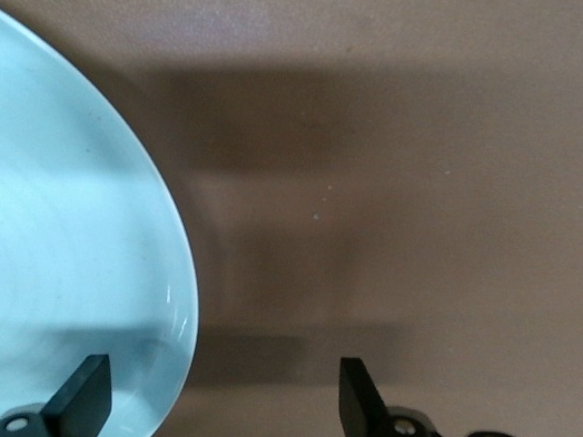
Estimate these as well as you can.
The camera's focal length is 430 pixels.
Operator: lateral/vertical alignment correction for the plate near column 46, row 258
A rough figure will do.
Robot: 6 centimetres to the left, 5 centimetres up
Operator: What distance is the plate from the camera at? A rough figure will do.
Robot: 15 centimetres
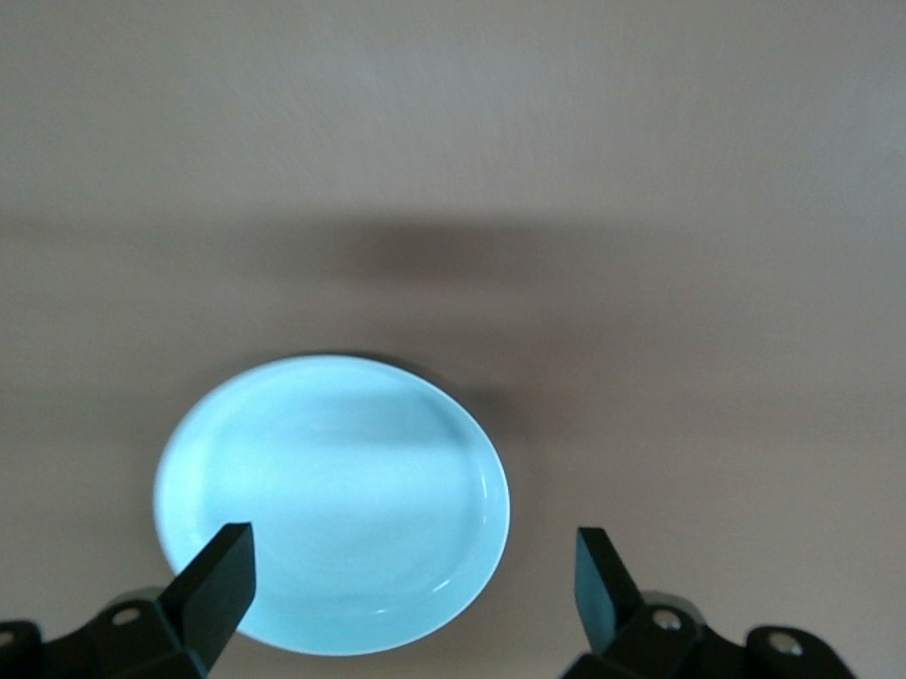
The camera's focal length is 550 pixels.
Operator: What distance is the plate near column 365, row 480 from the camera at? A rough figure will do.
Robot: 31 centimetres
